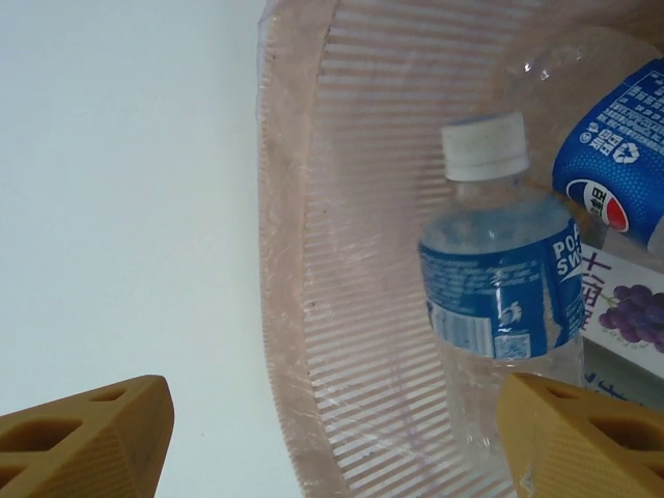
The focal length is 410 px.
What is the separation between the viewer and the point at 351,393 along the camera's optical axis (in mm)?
225

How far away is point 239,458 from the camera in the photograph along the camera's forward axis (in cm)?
39.2

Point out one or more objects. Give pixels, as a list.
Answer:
- blue Pepsi-labelled bottle (612,176)
- white-capped clear bottle (499,301)

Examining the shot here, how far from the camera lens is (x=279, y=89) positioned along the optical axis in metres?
0.15

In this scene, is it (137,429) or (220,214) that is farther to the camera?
(220,214)

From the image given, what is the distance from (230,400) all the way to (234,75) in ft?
0.93

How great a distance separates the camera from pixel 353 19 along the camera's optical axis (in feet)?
0.44

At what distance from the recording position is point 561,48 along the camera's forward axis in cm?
16.7

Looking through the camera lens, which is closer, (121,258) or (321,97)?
(321,97)

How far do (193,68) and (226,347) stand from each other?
231mm

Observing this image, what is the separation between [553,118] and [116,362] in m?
0.34

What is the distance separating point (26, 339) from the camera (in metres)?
0.29

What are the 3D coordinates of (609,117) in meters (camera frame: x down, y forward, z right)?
(-0.048, 0.148, 0.101)

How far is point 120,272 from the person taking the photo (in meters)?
0.31

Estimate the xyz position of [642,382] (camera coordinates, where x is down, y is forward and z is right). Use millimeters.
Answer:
(61, 183, 140)

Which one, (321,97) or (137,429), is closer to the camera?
(137,429)

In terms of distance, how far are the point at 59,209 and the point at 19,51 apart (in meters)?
0.10

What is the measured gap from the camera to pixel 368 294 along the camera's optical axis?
0.22m
